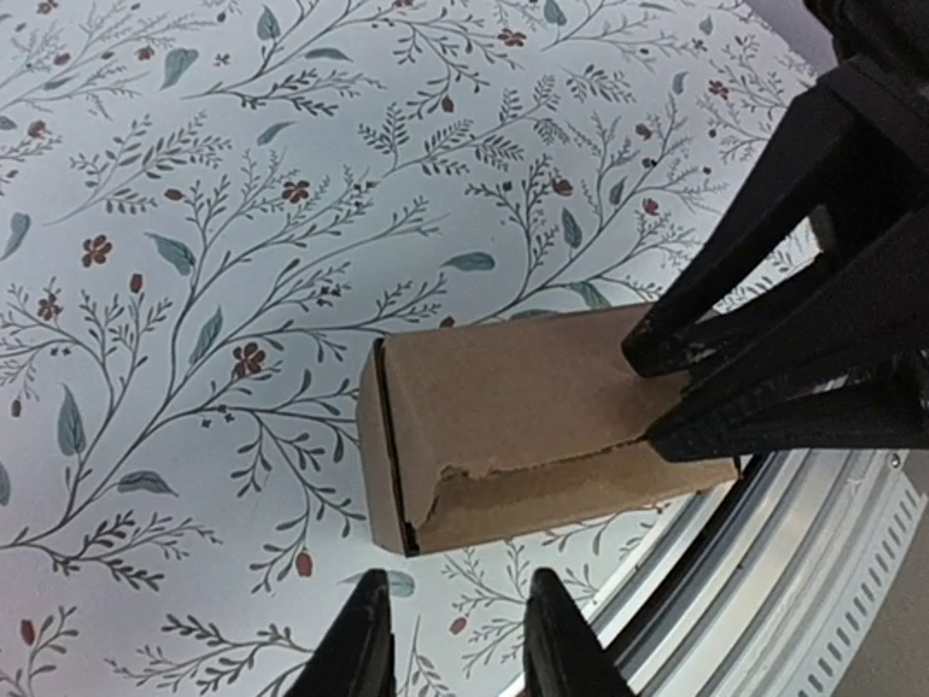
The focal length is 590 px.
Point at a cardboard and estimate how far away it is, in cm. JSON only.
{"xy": [501, 430], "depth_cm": 12.9}
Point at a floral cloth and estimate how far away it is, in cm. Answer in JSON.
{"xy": [240, 133], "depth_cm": 28.8}
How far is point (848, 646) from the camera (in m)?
0.251
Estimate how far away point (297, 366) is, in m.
0.251
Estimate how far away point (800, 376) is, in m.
0.096
